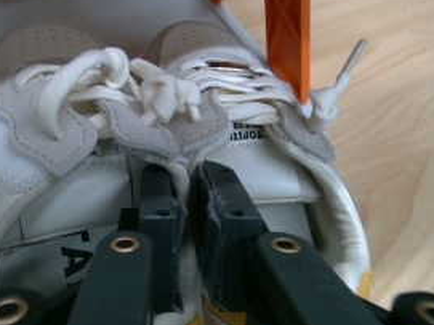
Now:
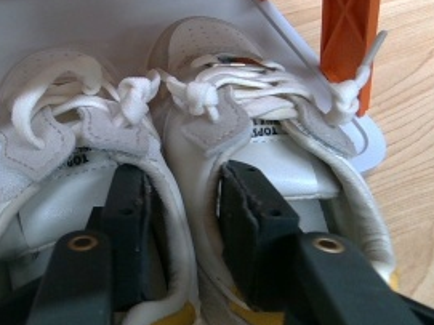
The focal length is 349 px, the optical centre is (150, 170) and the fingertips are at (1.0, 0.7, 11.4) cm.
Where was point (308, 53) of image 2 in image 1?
[260, 53]
